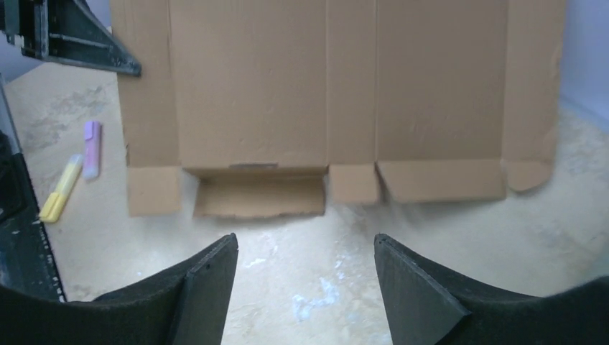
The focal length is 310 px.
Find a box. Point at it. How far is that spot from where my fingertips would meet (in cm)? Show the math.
Where the fingertips would meet: at (306, 232), depth ~ 14.8 cm
Box: at (396, 91), depth ~ 36.7 cm
Forward = object depth - fingertip depth = 36.7 - 14.8 = 21.9 cm
Right of the fingertips ~ 10.4 cm
Down from the fingertips ~ -12.6 cm
Straight-line distance = sqrt(forward**2 + right**2 + down**2) = sqrt(21.9**2 + 10.4**2 + (-12.6)**2) = 27.3 cm
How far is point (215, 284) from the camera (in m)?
0.112
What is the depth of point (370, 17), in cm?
35.1
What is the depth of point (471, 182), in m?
0.391
